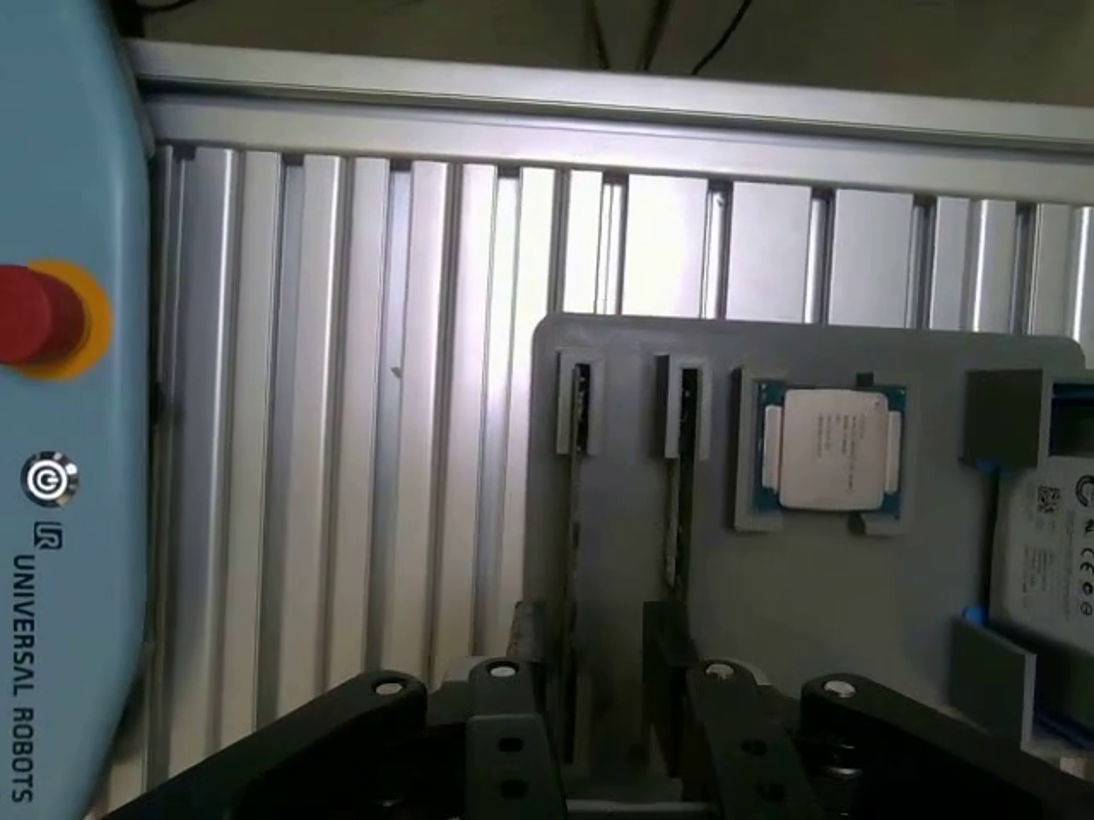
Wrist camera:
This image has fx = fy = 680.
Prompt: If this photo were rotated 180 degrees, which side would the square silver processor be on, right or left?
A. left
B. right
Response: A

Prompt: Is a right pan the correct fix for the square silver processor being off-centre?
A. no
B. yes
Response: B

